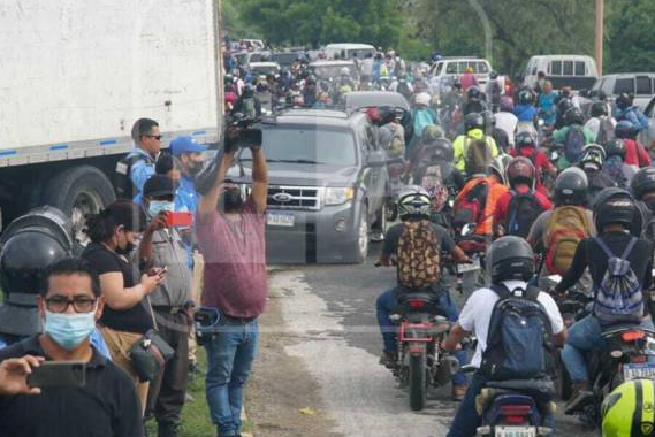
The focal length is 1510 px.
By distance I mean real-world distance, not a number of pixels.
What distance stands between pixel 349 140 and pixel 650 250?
930 cm

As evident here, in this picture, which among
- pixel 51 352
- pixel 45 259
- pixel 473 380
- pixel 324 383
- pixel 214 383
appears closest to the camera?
pixel 51 352

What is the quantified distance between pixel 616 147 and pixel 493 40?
32.4 metres

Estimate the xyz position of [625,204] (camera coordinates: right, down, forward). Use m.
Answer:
(1.93, -0.09, 9.80)

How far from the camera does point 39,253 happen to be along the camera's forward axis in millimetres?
5737

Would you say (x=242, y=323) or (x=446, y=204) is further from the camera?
(x=446, y=204)

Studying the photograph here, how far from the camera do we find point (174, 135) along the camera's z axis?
1808 centimetres

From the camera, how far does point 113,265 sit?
25.8ft

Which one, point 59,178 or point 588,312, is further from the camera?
point 59,178

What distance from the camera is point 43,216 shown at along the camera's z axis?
6374mm

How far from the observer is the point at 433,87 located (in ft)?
103

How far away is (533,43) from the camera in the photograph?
5013cm

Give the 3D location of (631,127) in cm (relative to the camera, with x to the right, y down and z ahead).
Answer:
(358, -108, 1777)

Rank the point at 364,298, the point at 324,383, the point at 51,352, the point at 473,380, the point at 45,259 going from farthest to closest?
the point at 364,298 → the point at 324,383 → the point at 473,380 → the point at 45,259 → the point at 51,352

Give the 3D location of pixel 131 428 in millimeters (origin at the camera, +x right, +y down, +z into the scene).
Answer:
(-622, 667, 4812)

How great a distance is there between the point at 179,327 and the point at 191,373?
2.54 m

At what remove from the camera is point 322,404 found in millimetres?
11379

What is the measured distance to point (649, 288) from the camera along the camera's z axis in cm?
1053

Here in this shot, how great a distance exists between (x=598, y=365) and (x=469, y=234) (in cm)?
374

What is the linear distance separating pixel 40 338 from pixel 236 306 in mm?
4358

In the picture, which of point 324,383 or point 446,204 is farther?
point 446,204

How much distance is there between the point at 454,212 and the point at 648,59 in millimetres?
44300

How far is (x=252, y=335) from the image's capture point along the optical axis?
30.8ft
